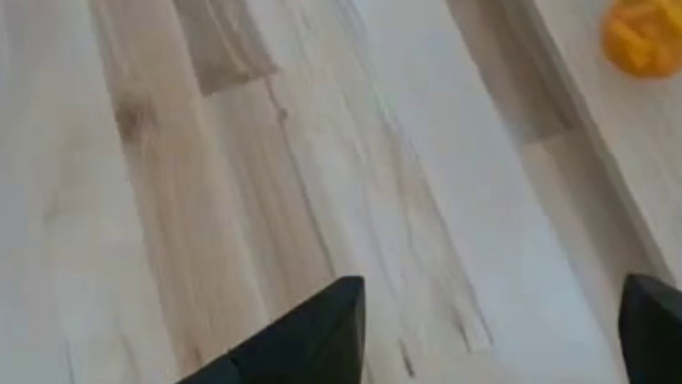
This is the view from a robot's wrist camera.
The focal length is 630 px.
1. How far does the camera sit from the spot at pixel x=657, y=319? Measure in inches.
Roughly 3.3 in from the viewpoint.
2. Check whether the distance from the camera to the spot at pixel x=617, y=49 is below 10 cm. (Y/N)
N
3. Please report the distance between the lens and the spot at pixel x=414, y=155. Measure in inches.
Looks like 11.6 in.
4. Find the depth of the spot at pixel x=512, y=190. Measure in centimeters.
28.0 cm.
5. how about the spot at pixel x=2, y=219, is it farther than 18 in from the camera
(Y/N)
N
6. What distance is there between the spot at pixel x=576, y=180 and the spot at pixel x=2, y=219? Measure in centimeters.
It's about 27.2 cm.
